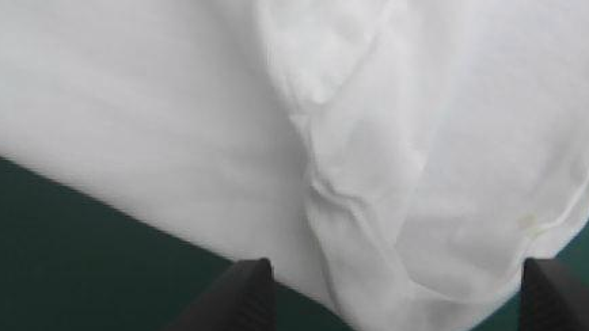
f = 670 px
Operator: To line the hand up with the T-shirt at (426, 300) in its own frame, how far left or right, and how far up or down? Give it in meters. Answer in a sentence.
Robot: The alignment correction needed for the T-shirt at (426, 300) in gripper coordinates is 0.009 meters to the right and 0.022 meters down.
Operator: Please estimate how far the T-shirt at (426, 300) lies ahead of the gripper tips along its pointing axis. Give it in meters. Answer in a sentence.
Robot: Projected onto the approach axis, the distance from the fingertips to the T-shirt at (426, 300) comes to 0.033 meters.
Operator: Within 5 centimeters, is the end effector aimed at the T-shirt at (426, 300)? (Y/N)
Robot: Y
